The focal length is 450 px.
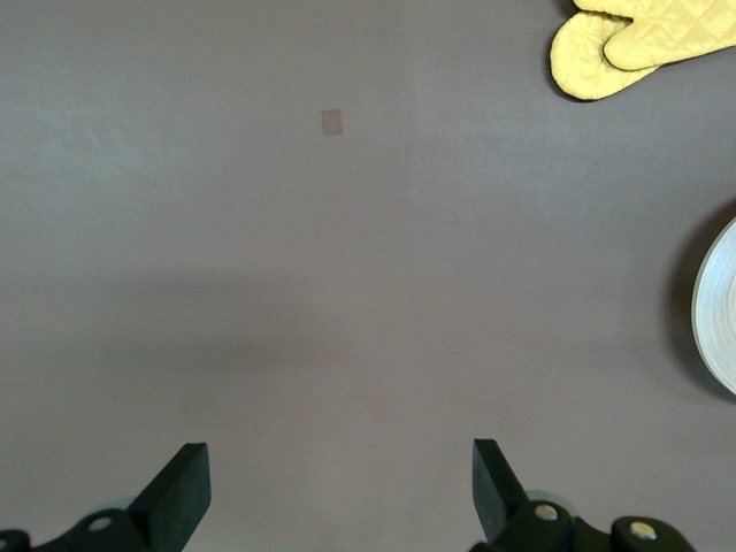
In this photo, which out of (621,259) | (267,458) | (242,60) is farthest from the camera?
(267,458)

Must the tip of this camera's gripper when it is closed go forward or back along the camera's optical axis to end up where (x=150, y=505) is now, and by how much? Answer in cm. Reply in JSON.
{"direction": "back", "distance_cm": 5.1}

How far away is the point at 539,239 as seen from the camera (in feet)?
1.860

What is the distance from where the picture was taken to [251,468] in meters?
0.621

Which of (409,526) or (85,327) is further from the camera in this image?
(409,526)

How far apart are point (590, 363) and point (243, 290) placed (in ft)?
1.546

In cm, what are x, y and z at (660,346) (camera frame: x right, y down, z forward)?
(38.7, 8.8, 59.2)

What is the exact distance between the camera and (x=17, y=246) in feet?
1.857

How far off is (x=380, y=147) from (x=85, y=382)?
501mm

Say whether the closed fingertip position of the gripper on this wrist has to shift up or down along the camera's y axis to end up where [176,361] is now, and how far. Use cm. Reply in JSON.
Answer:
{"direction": "down", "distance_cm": 4.6}

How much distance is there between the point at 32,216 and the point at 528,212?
62.7 cm

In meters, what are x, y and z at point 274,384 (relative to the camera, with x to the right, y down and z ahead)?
(-0.131, 0.139, 0.599)

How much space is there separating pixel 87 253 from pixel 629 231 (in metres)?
0.695

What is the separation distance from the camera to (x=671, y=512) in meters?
0.635

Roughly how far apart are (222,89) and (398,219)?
0.264 m

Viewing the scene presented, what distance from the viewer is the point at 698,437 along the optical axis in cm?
61.5

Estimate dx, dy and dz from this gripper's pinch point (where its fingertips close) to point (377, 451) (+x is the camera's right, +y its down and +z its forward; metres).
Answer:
(0.019, 0.174, 0.453)

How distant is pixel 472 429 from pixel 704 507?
1.178 feet

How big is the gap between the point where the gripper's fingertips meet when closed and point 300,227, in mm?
426

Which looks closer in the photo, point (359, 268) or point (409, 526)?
point (359, 268)

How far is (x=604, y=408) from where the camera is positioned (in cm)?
60.7

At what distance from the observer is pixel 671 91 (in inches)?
21.09

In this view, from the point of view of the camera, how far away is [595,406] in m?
0.607

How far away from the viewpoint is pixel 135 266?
22.48 inches

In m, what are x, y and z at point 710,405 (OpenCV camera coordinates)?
(0.465, 0.171, 0.607)

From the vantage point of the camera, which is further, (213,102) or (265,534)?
(265,534)

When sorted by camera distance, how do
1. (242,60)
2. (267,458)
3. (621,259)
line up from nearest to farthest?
1. (242,60)
2. (621,259)
3. (267,458)
